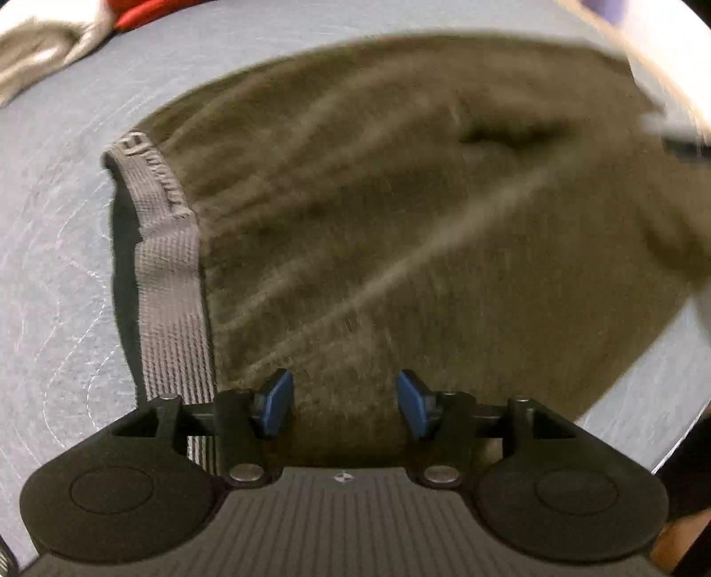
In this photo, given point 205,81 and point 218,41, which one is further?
point 218,41

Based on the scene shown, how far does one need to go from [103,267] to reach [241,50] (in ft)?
1.240

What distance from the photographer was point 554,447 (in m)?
0.063

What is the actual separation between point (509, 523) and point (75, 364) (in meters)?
0.290

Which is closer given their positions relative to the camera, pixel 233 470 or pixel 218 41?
pixel 233 470

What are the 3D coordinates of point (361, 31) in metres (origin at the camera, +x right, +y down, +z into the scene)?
(0.021, -0.428, 0.405)

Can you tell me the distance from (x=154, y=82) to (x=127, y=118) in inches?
3.61

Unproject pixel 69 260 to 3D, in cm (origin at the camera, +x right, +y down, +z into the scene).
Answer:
(-26.3, -3.6, 22.9)

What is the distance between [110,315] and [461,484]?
0.853ft

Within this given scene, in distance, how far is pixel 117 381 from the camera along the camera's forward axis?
0.637 feet

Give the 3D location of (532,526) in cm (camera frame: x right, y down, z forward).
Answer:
(3.2, 4.0, 4.1)

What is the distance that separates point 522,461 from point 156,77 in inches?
22.60

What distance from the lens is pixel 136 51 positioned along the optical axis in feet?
1.353

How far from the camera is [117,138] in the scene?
293mm

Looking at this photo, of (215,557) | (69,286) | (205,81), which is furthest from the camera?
(205,81)

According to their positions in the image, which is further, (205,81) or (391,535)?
(205,81)

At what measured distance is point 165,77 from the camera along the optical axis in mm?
349

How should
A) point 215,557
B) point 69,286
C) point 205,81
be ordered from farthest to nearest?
point 205,81, point 69,286, point 215,557

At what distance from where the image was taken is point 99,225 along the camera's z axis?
243mm

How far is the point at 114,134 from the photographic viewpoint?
0.973 feet

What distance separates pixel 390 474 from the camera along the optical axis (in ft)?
0.203

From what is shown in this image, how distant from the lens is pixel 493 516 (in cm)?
4.6

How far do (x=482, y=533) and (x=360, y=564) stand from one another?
0.071ft
